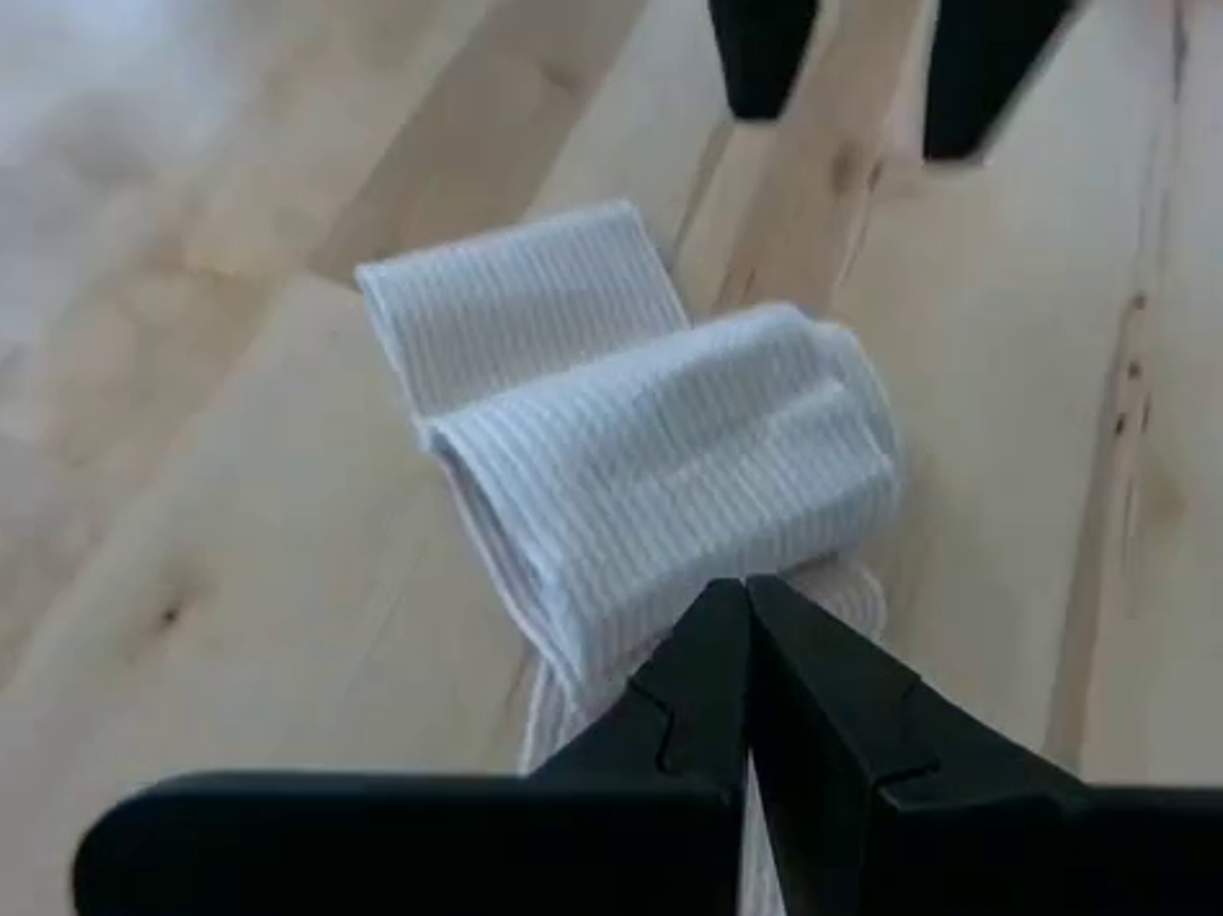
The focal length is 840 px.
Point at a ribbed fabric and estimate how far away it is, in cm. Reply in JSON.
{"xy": [666, 452], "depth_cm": 16.4}
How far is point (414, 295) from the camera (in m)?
0.21
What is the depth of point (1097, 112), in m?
0.29
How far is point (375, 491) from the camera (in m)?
0.19
